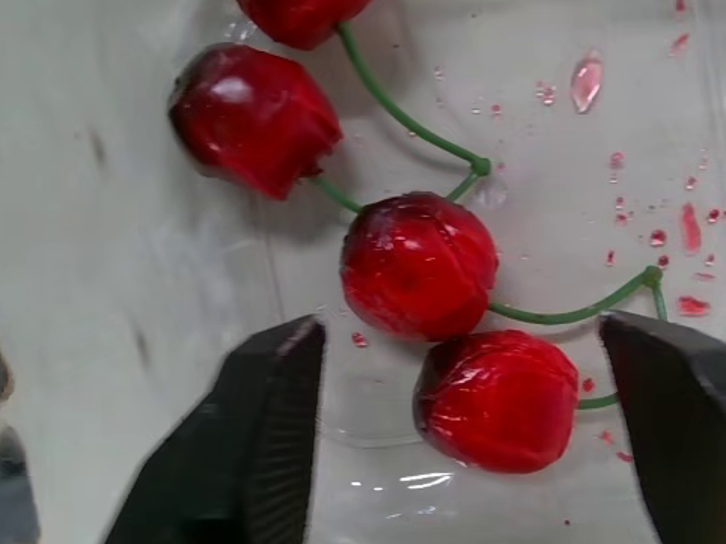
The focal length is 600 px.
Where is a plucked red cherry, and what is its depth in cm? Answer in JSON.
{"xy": [419, 259], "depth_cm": 11.0}
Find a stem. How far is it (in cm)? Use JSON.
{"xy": [332, 192], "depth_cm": 12.9}
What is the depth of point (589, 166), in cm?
12.9
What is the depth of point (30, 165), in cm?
13.9
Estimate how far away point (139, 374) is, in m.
0.143
